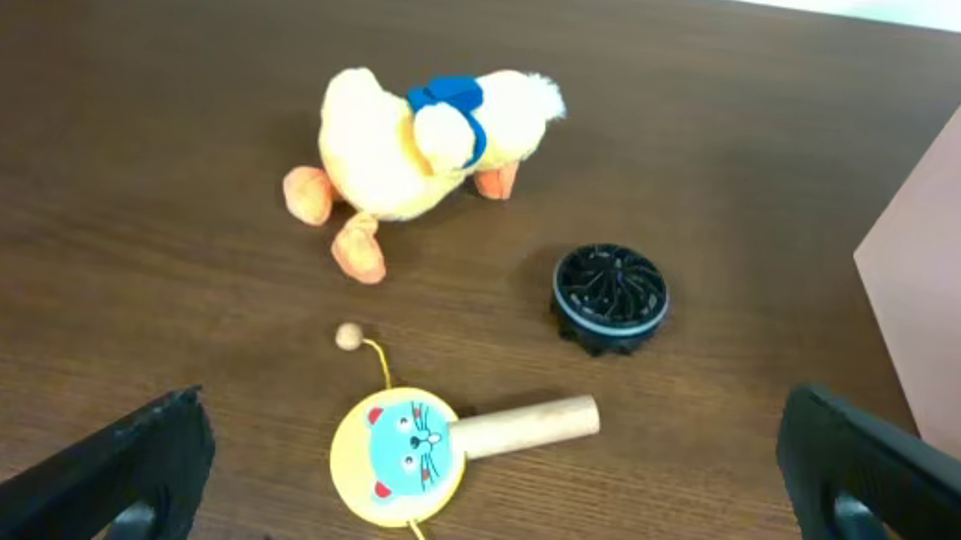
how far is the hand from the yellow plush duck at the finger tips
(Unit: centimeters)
19.9
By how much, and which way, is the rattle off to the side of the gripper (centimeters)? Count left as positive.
3.4
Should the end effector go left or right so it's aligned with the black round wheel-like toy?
right
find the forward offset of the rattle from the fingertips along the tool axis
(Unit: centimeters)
9.0
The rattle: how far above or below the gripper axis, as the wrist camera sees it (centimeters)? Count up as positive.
-10.4
